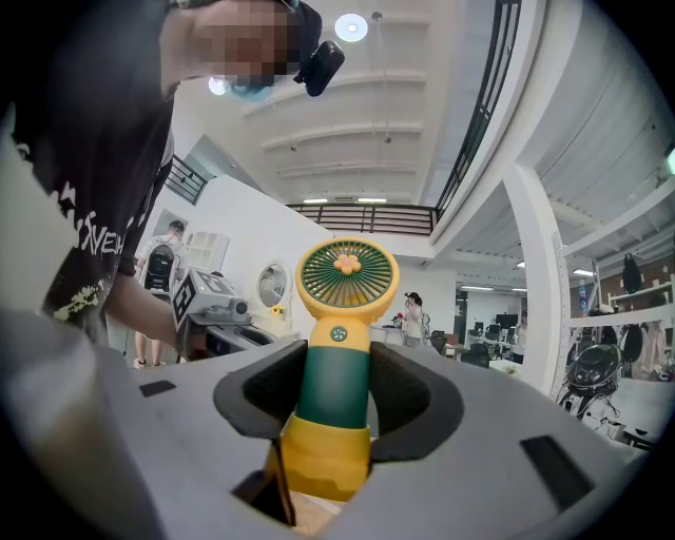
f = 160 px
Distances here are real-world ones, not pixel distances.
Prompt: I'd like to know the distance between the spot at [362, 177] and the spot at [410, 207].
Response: Roughly 129.0 inches in a straight line.

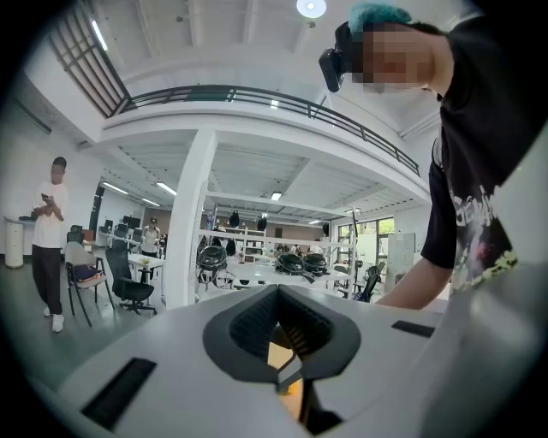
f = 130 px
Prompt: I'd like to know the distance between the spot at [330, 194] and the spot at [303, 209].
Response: Roughly 88.7 inches in a straight line.

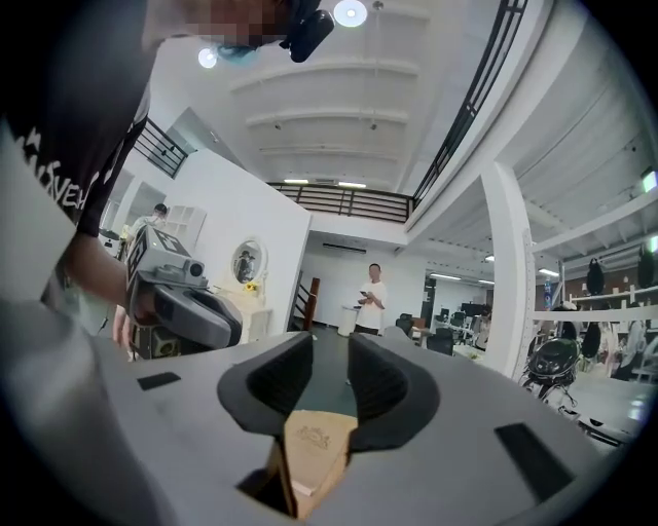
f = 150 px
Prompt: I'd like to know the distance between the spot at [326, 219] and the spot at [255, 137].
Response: Roughly 200.5 inches in a straight line.

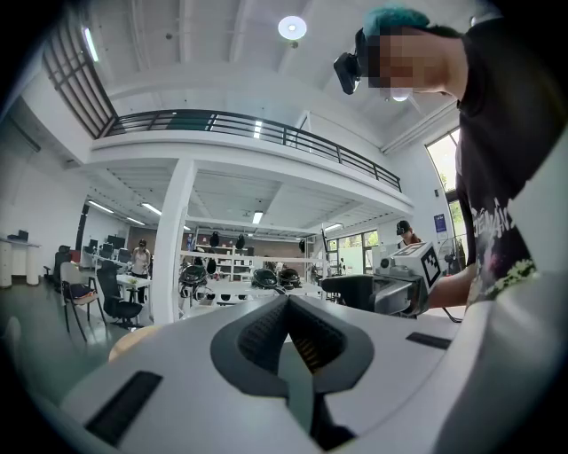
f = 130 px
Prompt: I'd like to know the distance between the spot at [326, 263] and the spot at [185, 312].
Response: Roughly 84.1 inches in a straight line.

